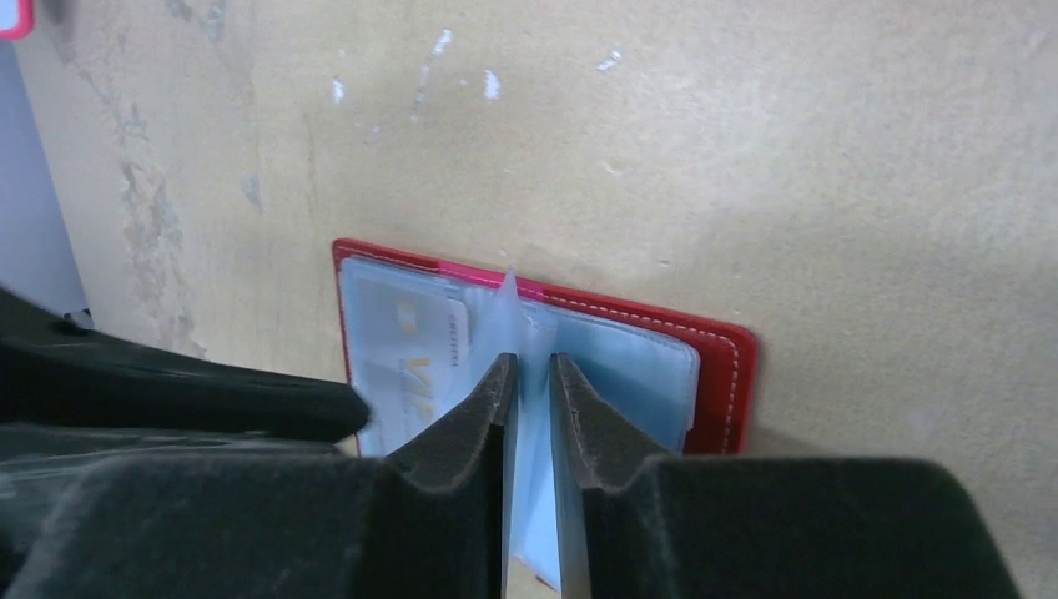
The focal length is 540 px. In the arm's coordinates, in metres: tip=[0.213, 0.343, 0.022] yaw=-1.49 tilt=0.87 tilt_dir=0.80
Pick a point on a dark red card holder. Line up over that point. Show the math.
Dark red card holder: pixel (724, 374)
Where the gripper would land: (543, 358)
Error right in the image: about 0.049 m
Error up in the image: about 0.006 m (measured in the arm's xy plane; from this camera angle, the point appears below the landing spot)
Image right, in the arm's axes = (cos(yaw), sin(yaw)) = (cos(-1.49), sin(-1.49)) = (0.081, -0.997)
Image up, in the arm's axes = (-sin(yaw), cos(yaw)) = (0.997, 0.081)
Move = error right * image right + error up * image up = 0.049 * (0.081, -0.997) + 0.006 * (0.997, 0.081) = (0.010, -0.048) m
New position = tip + move = (0.213, 0.343) + (0.010, -0.048) = (0.223, 0.295) m
Length of the move = sqrt(0.010^2 + (-0.048)^2) = 0.049 m
Already lined up (within 0.02 m)? 0.049 >= 0.02, so no
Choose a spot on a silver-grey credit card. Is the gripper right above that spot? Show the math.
Silver-grey credit card: pixel (406, 362)
Where the gripper would land: (543, 358)
Error right in the image: about -0.059 m
Error up in the image: about -0.015 m
Image right, in the arm's axes = (cos(yaw), sin(yaw)) = (cos(-1.49), sin(-1.49)) = (0.081, -0.997)
Image up, in the arm's axes = (-sin(yaw), cos(yaw)) = (0.997, 0.081)
Move = error right * image right + error up * image up = -0.059 * (0.081, -0.997) + (-0.015) * (0.997, 0.081) = (-0.020, 0.058) m
New position = tip + move = (0.213, 0.343) + (-0.020, 0.058) = (0.193, 0.401) m
Length of the move = sqrt((-0.020)^2 + 0.058^2) = 0.061 m
Lined up (within 0.02 m)? 0.061 >= 0.02, so no
